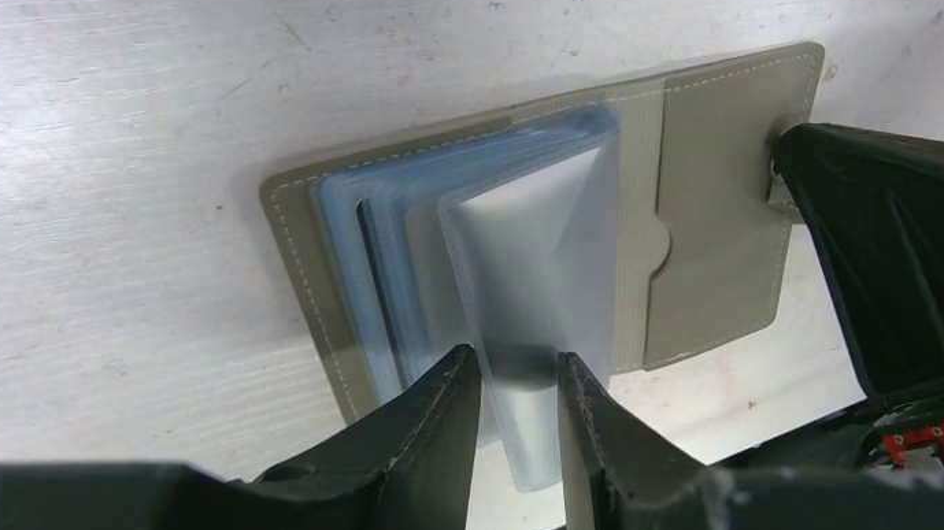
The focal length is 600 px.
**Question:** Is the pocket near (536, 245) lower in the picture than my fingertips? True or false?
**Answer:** False

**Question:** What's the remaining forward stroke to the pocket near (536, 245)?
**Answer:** 1.7 cm

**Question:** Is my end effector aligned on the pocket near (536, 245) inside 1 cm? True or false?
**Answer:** False

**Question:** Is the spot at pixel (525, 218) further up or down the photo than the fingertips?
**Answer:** Up

